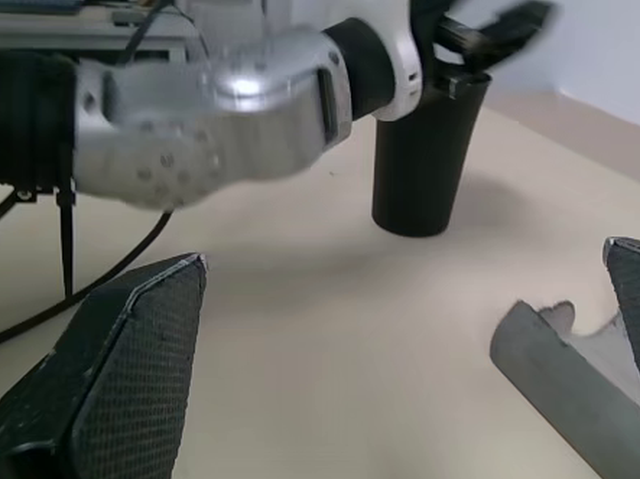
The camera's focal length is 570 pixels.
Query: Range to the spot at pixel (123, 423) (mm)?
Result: It's 68 millimeters away.
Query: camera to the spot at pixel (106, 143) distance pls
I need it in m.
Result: Estimated at 0.25 meters.
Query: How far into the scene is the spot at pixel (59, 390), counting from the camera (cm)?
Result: Looks like 6 centimeters.
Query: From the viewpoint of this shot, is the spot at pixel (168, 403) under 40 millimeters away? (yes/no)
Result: No
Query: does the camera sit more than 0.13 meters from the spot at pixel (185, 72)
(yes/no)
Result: Yes
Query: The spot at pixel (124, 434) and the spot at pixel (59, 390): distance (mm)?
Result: About 10 millimeters apart.
